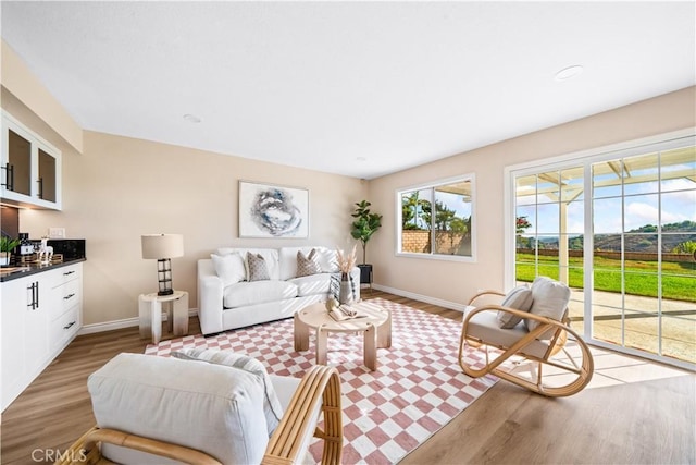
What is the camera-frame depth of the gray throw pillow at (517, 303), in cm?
203.9
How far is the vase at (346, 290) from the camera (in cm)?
269.9
